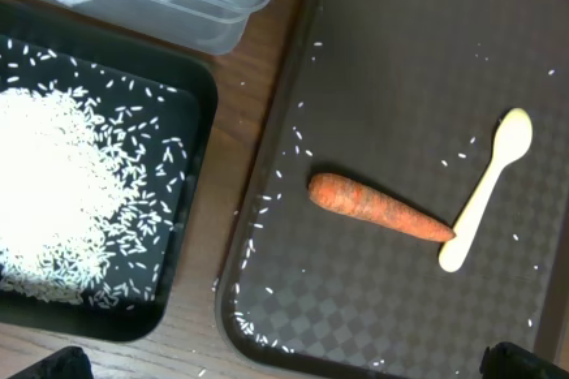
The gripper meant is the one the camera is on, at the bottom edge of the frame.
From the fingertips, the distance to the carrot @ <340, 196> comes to 224 mm.
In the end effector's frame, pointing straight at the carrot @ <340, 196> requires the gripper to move down.
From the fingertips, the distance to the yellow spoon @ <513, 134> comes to 359 mm.
